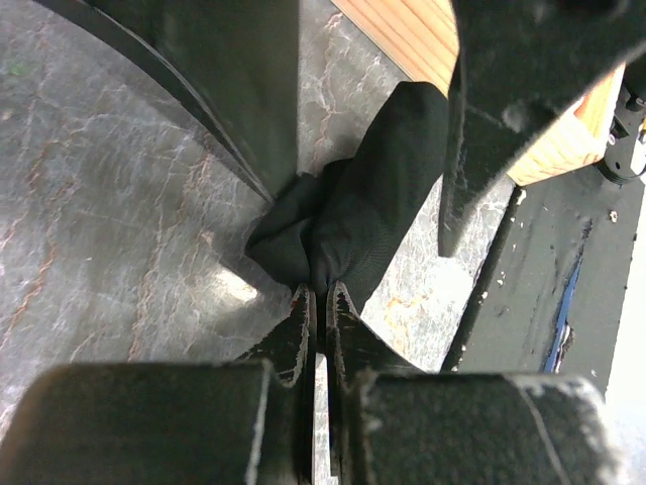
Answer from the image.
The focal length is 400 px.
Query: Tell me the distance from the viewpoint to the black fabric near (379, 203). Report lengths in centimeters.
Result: 15.0 cm
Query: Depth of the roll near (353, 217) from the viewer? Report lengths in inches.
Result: 5.7 in
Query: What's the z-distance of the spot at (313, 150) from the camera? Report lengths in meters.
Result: 0.178 m
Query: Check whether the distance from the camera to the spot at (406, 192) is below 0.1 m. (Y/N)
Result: N
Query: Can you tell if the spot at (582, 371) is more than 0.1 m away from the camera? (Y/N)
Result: Y
